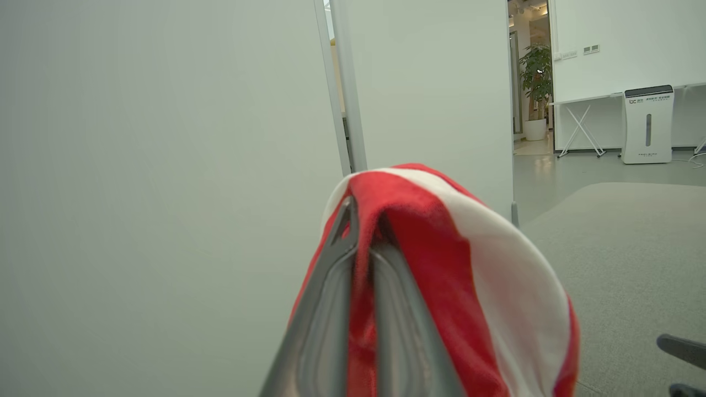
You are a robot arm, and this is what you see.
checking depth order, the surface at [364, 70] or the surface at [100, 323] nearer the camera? the surface at [100, 323]
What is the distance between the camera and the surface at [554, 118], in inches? approximately 132.6 in
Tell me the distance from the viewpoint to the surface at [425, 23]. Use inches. approximately 33.8 in
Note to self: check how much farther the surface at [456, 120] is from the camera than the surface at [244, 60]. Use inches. approximately 17.9 in
